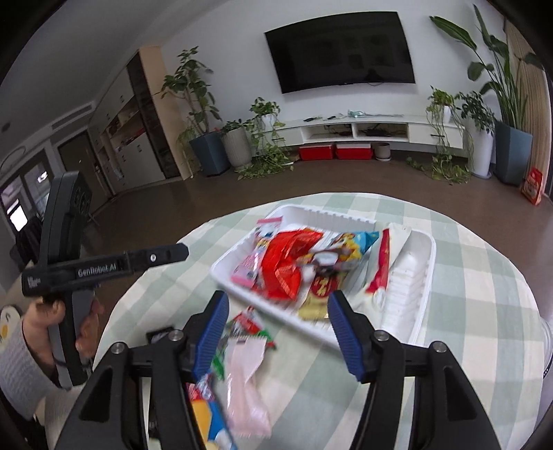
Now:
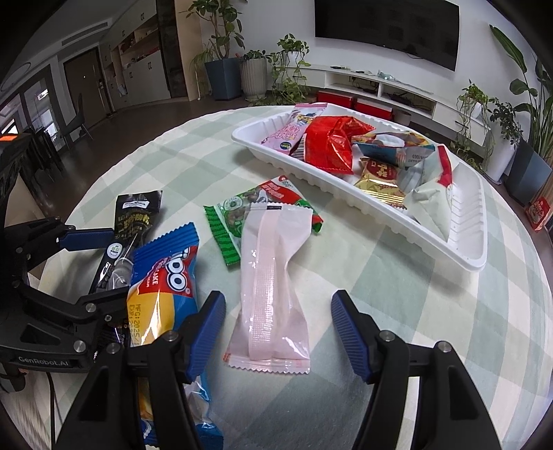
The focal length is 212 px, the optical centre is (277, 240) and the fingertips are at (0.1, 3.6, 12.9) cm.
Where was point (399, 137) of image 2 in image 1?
[333, 252]
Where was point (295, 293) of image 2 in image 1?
[260, 394]
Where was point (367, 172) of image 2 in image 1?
[310, 294]
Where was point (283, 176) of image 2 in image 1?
[251, 307]
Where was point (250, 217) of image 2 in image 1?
[227, 349]
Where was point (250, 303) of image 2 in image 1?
[231, 404]
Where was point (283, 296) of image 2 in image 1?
[245, 401]
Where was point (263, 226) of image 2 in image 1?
[234, 357]
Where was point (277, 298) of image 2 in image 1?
[243, 402]
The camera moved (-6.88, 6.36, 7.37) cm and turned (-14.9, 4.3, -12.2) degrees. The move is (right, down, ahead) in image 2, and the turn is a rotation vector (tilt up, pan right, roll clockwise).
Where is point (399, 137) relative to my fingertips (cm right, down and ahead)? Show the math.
Match in image 1: (333, 252)
Lens distortion: too large to triangulate
Depth ~ 16.1 cm
Right of the camera ~ 11.6 cm
Down from the camera ~ -9.8 cm
Offset = (right, down, depth) - fingertips = (11.6, -9.8, 16.1) - (0.1, 3.6, 12.9) = (11.5, -13.4, 3.2) cm
If I closed now, would that point be between the fingertips? no
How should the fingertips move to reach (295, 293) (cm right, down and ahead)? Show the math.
Match in image 1: (260, 394)
Lens distortion: too large to triangulate
Depth ~ 12.0 cm
Right of the camera = (x - centre x) * depth / focal length = (295 - 277) * 12.0 / 212 = 1.0 cm
Down from the camera = (y - centre y) * depth / focal length = (293 - 240) * 12.0 / 212 = 3.0 cm
Offset = (right, down, depth) - fingertips = (1.0, 3.0, 12.0) - (0.1, 3.6, 12.9) = (0.9, -0.6, -0.9) cm
If I closed now, would that point be between the fingertips? yes
